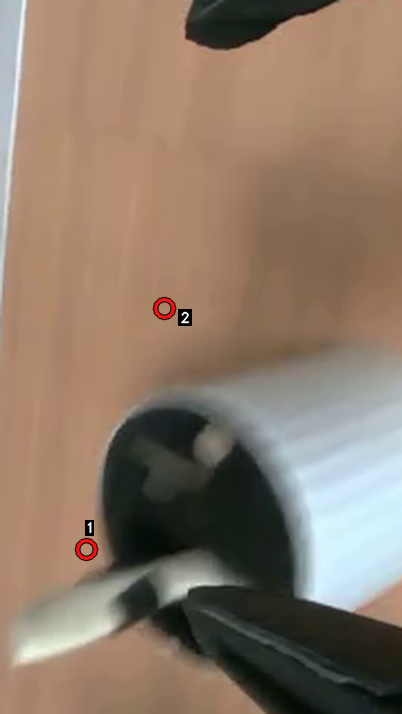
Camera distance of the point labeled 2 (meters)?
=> around 0.628 m
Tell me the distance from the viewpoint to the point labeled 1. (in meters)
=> around 0.746 m
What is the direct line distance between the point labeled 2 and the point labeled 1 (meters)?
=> around 0.281 m
